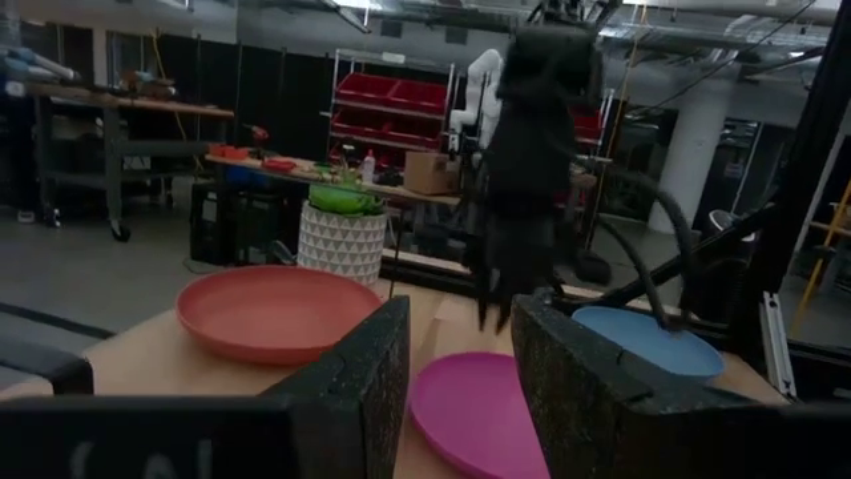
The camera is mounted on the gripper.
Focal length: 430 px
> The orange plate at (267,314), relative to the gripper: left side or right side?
Left!
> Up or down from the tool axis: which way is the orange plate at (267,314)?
Shift down.
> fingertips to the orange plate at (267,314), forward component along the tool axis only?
13.6 inches more.
